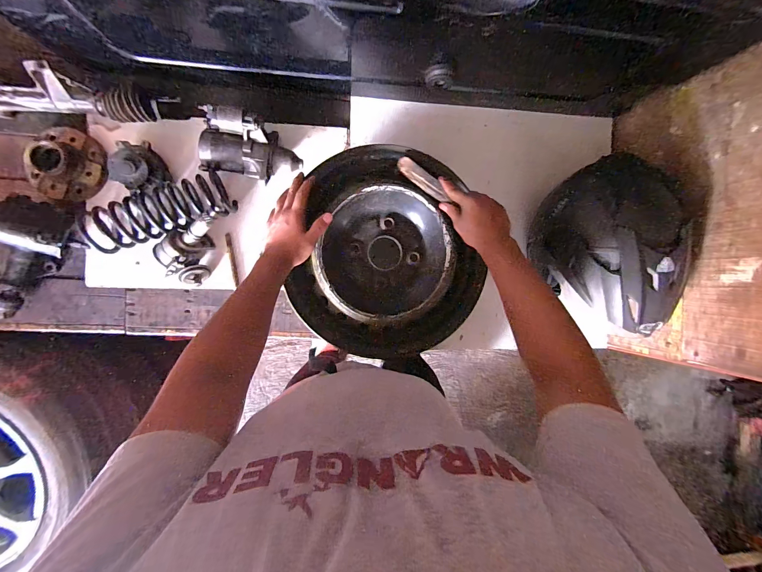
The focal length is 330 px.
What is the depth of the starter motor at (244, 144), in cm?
66.3
